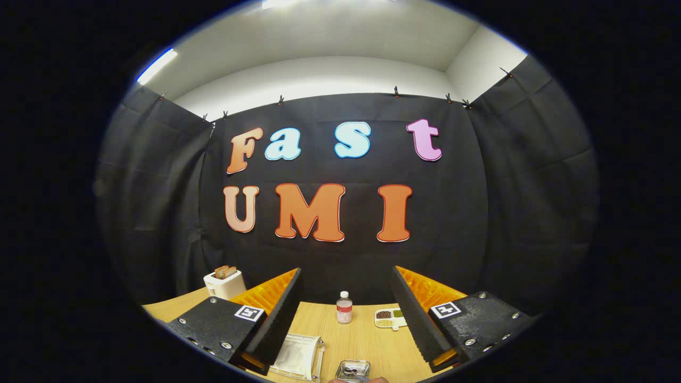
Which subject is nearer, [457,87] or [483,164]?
[483,164]

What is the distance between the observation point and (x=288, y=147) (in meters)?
0.884

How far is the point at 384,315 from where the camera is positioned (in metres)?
0.536

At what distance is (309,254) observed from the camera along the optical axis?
779mm

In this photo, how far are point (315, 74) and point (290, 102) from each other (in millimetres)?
491

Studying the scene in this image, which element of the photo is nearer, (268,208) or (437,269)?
(437,269)

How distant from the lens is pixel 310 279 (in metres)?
0.759

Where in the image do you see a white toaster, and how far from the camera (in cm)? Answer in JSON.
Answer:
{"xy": [225, 284], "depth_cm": 51.2}

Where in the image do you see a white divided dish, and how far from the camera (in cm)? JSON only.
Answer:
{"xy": [390, 318], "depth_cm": 51.0}

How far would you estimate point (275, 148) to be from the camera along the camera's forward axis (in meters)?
0.894

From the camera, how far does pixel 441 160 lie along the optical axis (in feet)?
2.545

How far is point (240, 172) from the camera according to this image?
2.939 ft

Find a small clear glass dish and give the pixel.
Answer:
(353, 369)

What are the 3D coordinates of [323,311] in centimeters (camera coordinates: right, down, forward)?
(-9.8, 56.4, 59.7)

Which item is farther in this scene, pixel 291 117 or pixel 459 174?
pixel 291 117

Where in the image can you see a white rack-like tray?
(299,355)

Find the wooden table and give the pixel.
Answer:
[367,340]

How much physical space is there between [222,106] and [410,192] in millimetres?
1781

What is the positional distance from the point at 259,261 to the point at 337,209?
1.768 ft

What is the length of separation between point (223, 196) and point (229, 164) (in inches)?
9.14

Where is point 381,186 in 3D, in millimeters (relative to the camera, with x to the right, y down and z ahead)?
(165, -59, 789)

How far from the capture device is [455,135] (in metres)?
0.787
